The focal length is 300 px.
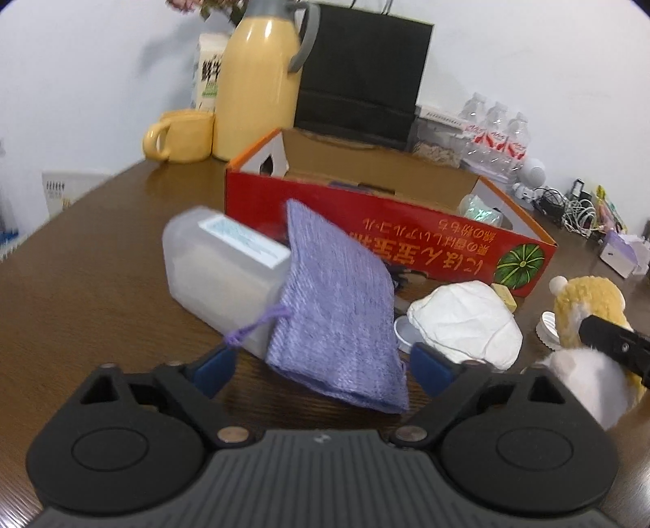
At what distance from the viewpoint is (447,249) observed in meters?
0.256

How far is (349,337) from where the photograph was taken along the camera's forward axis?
0.150 metres

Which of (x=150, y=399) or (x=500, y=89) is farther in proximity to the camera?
(x=500, y=89)

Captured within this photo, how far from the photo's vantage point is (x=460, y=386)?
80 mm

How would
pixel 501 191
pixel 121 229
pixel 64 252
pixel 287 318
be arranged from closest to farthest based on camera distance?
pixel 287 318, pixel 64 252, pixel 121 229, pixel 501 191

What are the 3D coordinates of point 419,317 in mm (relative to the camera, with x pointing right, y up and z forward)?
(62, -30, 189)

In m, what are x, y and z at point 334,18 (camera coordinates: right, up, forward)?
(0.023, 0.493, 0.438)

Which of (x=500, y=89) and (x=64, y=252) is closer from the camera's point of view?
(x=64, y=252)

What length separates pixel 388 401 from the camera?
142 millimetres

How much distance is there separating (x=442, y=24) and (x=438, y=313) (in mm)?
693

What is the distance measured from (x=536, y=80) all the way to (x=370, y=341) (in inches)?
32.16

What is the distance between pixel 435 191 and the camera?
17.90 inches

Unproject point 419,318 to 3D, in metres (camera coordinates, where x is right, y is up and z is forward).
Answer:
(0.062, -0.030, 0.188)

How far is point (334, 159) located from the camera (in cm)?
43.8

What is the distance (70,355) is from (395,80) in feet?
2.069

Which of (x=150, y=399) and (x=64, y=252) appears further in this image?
(x=64, y=252)

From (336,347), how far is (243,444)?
8.7 centimetres

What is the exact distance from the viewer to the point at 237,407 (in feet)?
0.483

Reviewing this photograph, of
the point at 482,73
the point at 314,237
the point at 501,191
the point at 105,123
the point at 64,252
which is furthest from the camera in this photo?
the point at 105,123

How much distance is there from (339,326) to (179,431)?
0.101m

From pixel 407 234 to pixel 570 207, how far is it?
2.369ft

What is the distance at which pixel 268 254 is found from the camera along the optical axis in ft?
0.502

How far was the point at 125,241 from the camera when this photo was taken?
0.814 ft
